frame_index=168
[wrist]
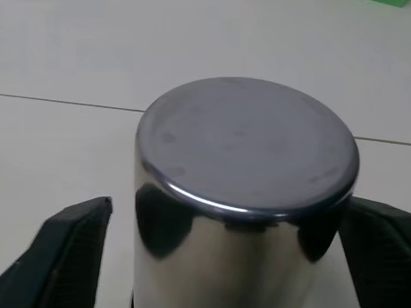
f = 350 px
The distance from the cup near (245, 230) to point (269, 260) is 1.1 centimetres.
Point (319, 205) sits 7.0 centimetres from the camera.
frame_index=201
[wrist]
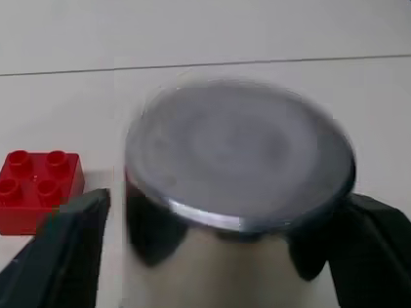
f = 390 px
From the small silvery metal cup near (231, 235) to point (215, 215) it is 0.5 centimetres.
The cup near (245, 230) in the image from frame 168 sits 6.5 centimetres from the camera.
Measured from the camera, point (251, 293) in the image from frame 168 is 7.5 centimetres away.
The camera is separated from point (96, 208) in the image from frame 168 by 8.0 centimetres.
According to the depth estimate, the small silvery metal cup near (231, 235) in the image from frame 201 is 7.2 centimetres from the camera.
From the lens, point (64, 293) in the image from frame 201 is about 6.4 centimetres away.
